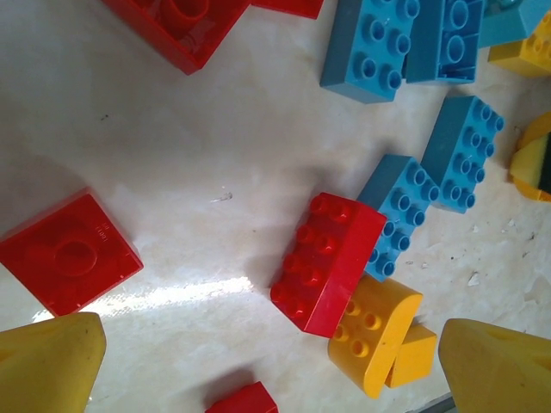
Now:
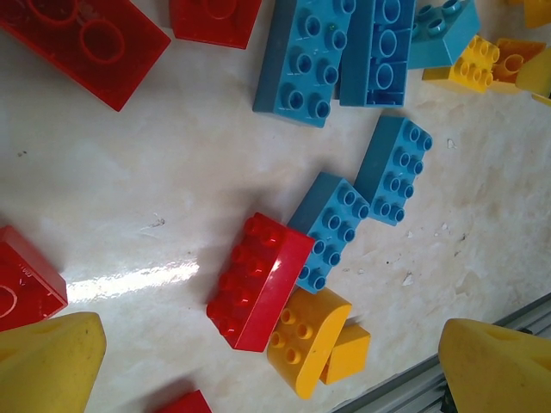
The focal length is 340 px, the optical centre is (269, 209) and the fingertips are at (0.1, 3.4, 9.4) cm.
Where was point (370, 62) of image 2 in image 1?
[442, 33]
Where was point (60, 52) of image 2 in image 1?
[150, 7]
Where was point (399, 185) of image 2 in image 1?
[469, 167]
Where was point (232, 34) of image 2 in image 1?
[303, 5]
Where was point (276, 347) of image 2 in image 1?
[339, 341]
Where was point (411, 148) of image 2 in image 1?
[481, 129]
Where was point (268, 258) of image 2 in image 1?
[339, 234]
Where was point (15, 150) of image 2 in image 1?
[98, 113]
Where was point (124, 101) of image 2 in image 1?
[205, 60]
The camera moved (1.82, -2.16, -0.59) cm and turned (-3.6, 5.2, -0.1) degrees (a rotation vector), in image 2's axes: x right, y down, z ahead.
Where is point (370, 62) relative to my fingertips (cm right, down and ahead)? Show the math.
Match in image 1: (442, 33)
Lens distortion: small
Corrected for the turn = (442, 33) rotated by (3.6, -5.2, 0.1) degrees = (410, 13)
Shift in y = 13 - 62 = -49 px
Pixels from centre = 13 - 209 = -196 px
Depth = (focal length * move down - pixels from centre * move ahead) / shift = (340 * (-2.16) - (-196) * (-0.59)) / (-49) = (-734.4 - 115.64) / (-49) = -850.04 / (-49) = 17.3 cm
Right of the camera = (x - centre x) * depth / focal length = (370 - 269) * 17.3 / 340 = 5.1 cm
Down from the camera = (y - centre y) * depth / focal length = (62 - 209) * 17.3 / 340 = -7.5 cm
Offset = (right, down, depth) - fingertips = (5.1, -7.5, 17.3) - (0.1, 3.4, 9.4) = (5.0, -10.9, 7.9) cm
Between the fingers? no
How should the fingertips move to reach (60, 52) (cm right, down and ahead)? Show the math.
Match in image 1: (150, 7)
Lens distortion: small
Corrected for the turn = (150, 7) rotated by (3.6, -5.2, 0.1) degrees = (109, -32)
Shift in y = -32 - 52 = -84 px
Pixels from centre = -32 - 209 = -241 px
Depth = (focal length * move down - pixels from centre * move ahead) / shift = (340 * (-2.16) - (-241) * (-0.59)) / (-84) = (-734.4 - 142.19) / (-84) = -876.59 / (-84) = 10.4 cm
Right of the camera = (x - centre x) * depth / focal length = (60 - 269) * 10.4 / 340 = -6.4 cm
Down from the camera = (y - centre y) * depth / focal length = (52 - 209) * 10.4 / 340 = -4.8 cm
Offset = (right, down, depth) - fingertips = (-6.4, -4.8, 10.4) - (0.1, 3.4, 9.4) = (-6.5, -8.2, 1.0) cm
Between the fingers? no
